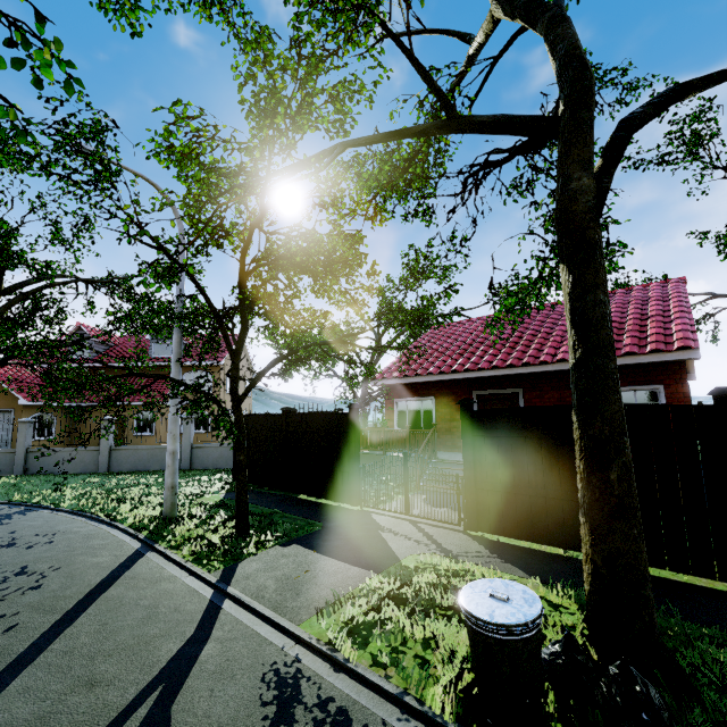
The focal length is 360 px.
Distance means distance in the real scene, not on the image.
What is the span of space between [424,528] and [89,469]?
16728 millimetres

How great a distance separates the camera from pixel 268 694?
11.1 ft

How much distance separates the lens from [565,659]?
3178mm

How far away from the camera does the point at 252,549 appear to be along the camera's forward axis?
6891 mm

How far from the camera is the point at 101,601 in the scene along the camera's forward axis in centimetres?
515

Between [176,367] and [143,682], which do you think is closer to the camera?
[143,682]

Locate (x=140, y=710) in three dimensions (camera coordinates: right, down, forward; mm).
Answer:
(-1977, 3073, 3219)

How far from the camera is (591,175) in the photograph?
13.9 ft

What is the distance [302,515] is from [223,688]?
5.42 meters

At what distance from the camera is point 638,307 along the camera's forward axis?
12125mm

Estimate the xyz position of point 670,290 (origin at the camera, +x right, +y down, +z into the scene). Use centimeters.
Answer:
(1056, -252, 1249)

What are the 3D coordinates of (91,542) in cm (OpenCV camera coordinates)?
(-571, 376, 763)

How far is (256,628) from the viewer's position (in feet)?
14.6

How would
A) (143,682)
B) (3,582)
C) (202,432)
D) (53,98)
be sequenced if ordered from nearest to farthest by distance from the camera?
(143,682), (53,98), (3,582), (202,432)

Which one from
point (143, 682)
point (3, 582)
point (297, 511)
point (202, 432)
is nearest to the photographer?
point (143, 682)

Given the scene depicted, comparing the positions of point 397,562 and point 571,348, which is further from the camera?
point 397,562

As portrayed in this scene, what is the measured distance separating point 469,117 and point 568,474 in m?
6.10

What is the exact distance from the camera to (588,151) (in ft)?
14.1

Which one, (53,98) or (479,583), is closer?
(479,583)

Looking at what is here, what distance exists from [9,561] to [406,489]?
7725 millimetres

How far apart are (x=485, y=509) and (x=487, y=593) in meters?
4.14

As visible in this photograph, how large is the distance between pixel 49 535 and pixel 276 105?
32.5ft

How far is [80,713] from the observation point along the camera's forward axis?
3195mm
